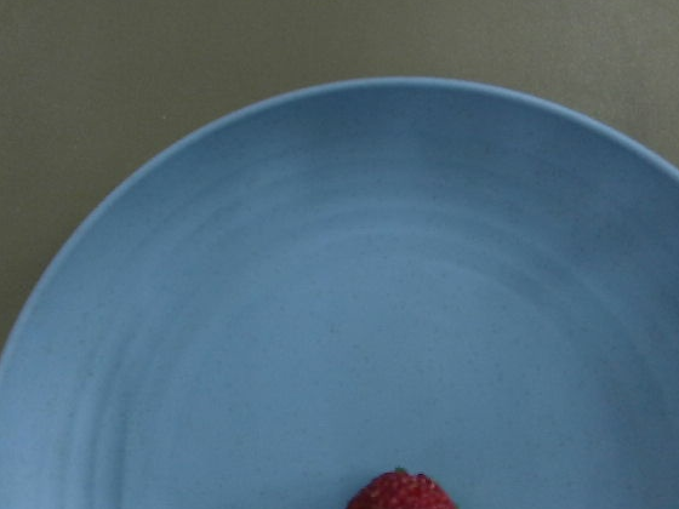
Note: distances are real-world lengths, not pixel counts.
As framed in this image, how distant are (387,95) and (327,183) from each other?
0.105 ft

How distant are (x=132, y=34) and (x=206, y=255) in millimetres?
96

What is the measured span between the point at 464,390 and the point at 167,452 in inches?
3.55

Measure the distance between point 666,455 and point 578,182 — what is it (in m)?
0.079

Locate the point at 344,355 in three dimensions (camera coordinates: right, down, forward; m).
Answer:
(0.002, 0.031, 0.171)

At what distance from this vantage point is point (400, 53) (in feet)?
0.627

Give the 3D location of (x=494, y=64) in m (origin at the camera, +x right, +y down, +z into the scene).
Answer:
(0.052, -0.063, 0.186)

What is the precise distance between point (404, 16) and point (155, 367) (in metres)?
0.142

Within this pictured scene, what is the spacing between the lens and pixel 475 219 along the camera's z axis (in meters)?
0.169

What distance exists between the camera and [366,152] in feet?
0.547

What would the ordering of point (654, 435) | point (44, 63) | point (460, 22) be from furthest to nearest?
point (44, 63)
point (460, 22)
point (654, 435)

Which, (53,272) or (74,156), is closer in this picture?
(53,272)

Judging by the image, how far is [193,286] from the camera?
0.172 m

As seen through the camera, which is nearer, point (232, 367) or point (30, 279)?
point (232, 367)

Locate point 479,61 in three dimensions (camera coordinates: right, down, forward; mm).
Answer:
(47, -65, 187)

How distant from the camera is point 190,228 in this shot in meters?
0.169

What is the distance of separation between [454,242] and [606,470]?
77 mm

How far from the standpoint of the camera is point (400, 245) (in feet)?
0.568

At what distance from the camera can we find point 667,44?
0.179 m

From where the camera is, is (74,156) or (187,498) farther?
(74,156)

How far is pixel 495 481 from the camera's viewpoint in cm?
15.9

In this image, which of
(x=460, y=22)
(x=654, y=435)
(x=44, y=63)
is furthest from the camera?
(x=44, y=63)

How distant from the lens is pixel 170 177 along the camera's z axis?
0.163 metres
